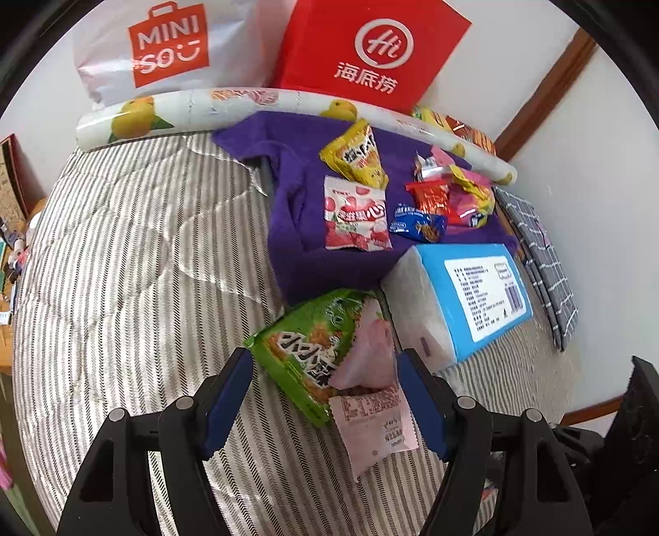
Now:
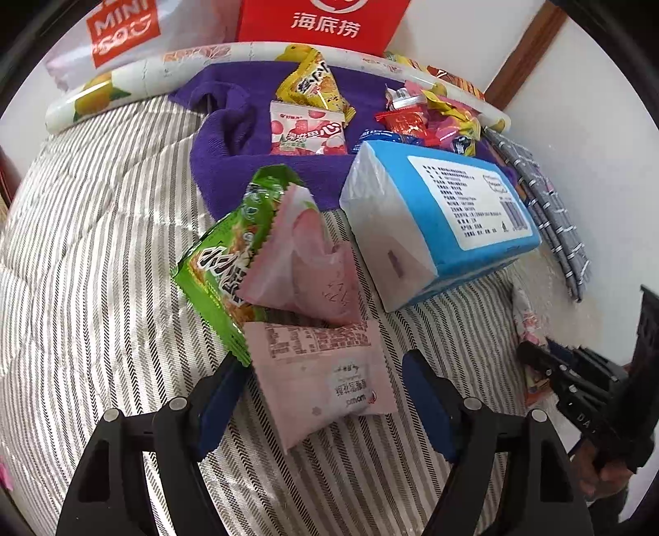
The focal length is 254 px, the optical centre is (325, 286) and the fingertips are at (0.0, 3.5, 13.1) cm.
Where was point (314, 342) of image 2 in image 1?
[372, 407]
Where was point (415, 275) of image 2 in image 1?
[439, 357]
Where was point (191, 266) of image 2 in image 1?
[268, 343]
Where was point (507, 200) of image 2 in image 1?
[510, 285]
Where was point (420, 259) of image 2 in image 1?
[444, 349]
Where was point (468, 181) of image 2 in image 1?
[483, 276]
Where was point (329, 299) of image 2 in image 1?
[382, 377]
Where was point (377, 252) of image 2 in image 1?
[410, 334]
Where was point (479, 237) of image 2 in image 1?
[486, 328]
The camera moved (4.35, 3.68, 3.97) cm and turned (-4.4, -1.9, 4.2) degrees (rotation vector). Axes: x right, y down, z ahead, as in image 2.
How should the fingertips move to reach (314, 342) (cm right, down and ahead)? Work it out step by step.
Match in image 1: (372, 407)
Lens distortion: too large to triangulate
Depth by eye ≈ 10.7 cm
Right of the camera = (x - centre x) * depth / focal length = (314 - 325) * 10.7 / 254 = -0.5 cm
Down from the camera = (y - centre y) * depth / focal length = (342 - 286) * 10.7 / 254 = 2.4 cm
Offset = (right, down, depth) - fingertips = (-0.5, 2.4, 10.7) - (0.0, 3.5, 13.1) = (-0.5, -1.1, -2.4) cm
Would closing now pinch that exact spot? maybe
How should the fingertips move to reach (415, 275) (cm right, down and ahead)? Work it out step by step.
Match in image 1: (439, 357)
Lens distortion: too large to triangulate
Depth by eye ≈ 11.6 cm
Right of the camera ≈ 4.3 cm
Down from the camera ≈ -0.5 cm
Offset = (right, down, depth) - fingertips = (4.3, -0.5, 11.6) - (0.0, 3.5, 13.1) = (4.3, -4.0, -1.5) cm
Would closing now pinch that exact spot? no
